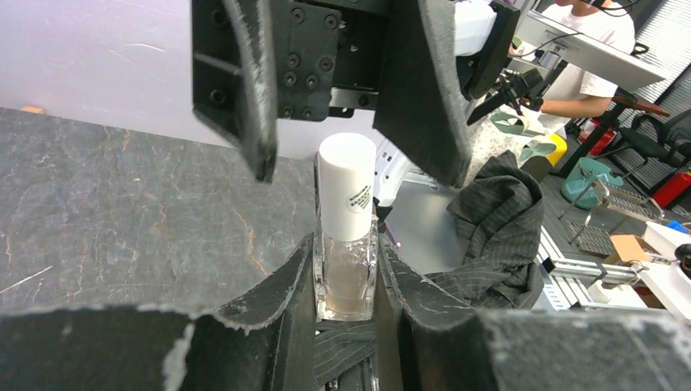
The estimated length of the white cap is 3.3 cm.
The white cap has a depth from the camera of 9.5 cm.
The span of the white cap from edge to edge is 1.5 cm.
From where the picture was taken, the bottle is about 10.9 cm away.
